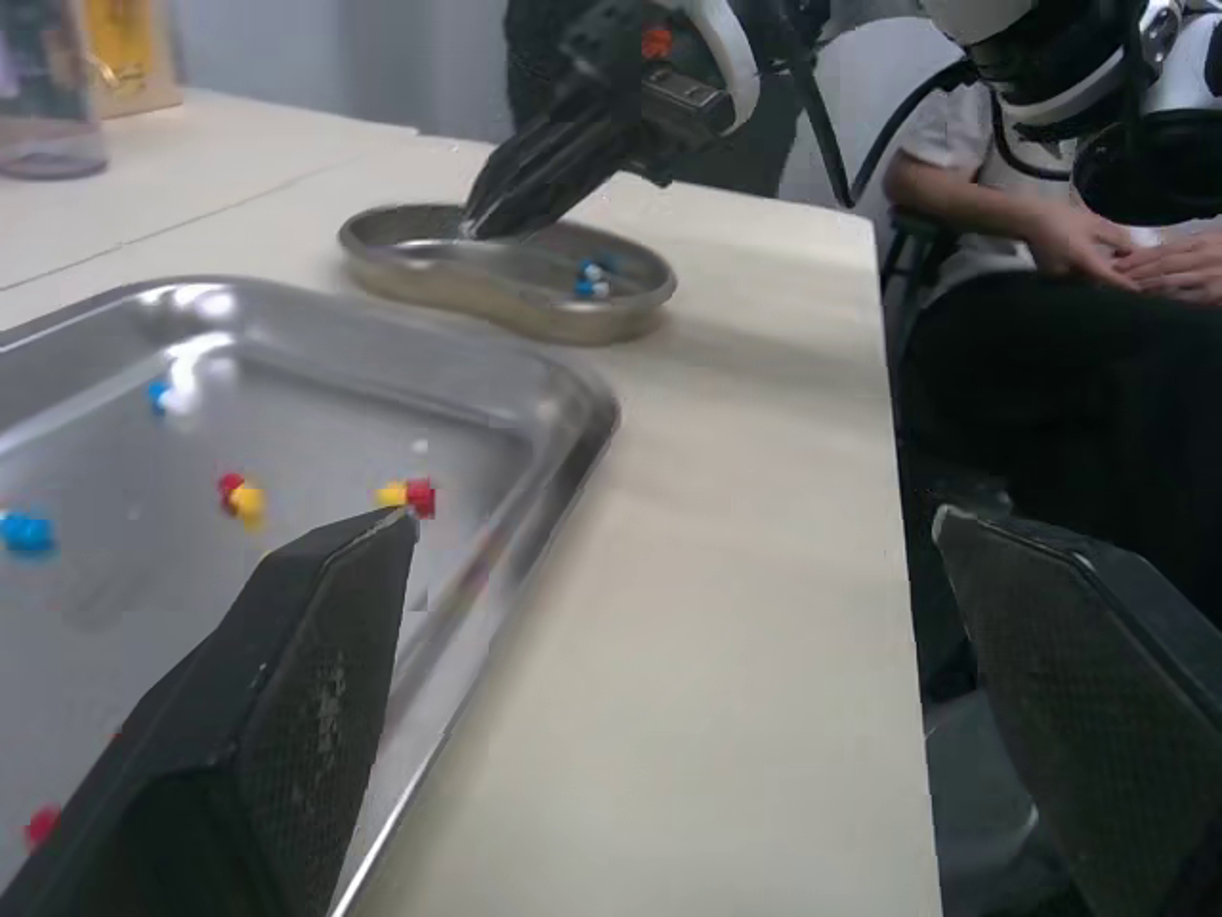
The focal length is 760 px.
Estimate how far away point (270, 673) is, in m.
0.06
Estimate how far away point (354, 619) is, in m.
0.08
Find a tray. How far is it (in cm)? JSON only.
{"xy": [443, 281], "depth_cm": 35.4}
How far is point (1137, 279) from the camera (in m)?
0.89
